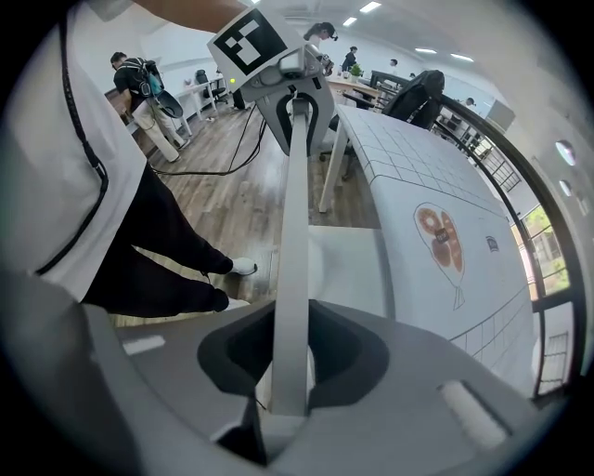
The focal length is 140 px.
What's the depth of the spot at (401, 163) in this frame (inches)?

11.3 inches

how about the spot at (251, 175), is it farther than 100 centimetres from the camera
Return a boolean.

true

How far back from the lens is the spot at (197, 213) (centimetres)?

112.0 centimetres

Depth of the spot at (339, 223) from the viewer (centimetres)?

110.9 centimetres

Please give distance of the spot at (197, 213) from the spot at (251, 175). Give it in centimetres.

64.8 centimetres

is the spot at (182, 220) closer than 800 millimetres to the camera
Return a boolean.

true

